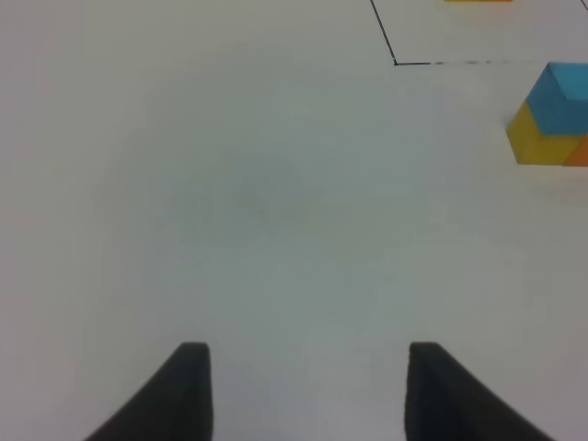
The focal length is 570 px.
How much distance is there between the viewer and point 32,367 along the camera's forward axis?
1.113 feet

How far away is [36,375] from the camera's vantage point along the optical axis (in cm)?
33.6

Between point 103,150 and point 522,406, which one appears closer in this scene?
point 522,406

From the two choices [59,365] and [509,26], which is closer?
[59,365]

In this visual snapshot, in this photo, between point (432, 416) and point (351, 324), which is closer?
point (432, 416)

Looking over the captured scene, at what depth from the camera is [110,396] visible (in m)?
0.33

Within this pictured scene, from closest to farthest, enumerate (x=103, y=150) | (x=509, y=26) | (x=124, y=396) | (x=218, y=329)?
1. (x=124, y=396)
2. (x=218, y=329)
3. (x=103, y=150)
4. (x=509, y=26)

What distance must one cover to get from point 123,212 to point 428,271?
224 millimetres

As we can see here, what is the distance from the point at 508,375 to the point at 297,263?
156 millimetres

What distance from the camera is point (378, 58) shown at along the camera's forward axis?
54.4cm

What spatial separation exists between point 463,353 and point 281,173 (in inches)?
7.46

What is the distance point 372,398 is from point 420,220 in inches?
5.81

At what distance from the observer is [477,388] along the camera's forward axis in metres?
0.10

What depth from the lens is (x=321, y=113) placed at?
0.49 meters

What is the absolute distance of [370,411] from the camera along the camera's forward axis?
341 mm

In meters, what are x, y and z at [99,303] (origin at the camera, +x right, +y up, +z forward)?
(-0.125, -0.054, 0.368)

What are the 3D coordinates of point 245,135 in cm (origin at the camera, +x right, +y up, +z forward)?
(-4.0, 7.0, 47.0)

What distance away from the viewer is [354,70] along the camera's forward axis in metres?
0.53

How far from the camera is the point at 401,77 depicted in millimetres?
531

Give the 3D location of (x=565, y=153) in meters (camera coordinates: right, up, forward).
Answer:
(0.222, 0.055, 0.465)

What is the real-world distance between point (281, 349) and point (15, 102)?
0.30 meters

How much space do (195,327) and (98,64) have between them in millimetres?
270

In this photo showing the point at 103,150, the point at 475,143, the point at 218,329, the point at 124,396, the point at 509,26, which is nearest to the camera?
the point at 124,396
